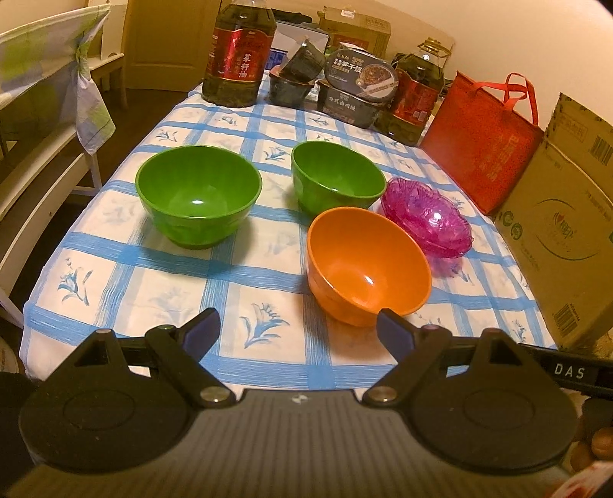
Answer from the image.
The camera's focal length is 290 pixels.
The range from the camera to the spot at pixel x=241, y=377 is 9.7 inches.
The Euclidean distance from the spot at pixel x=241, y=377 to the spot at pixel x=217, y=210 measures 8.3 inches.
The Euclidean distance from the spot at pixel x=313, y=287 to the spot at pixel x=431, y=18 measures 84.6 inches.
The spot at pixel x=313, y=287 is at a depth of 11.3 inches.
The scene depth at the spot at pixel x=217, y=210 is 14.2 inches.
Measured from the camera, the farther of the spot at pixel x=299, y=146 and the spot at pixel x=66, y=171 is the spot at pixel x=66, y=171.
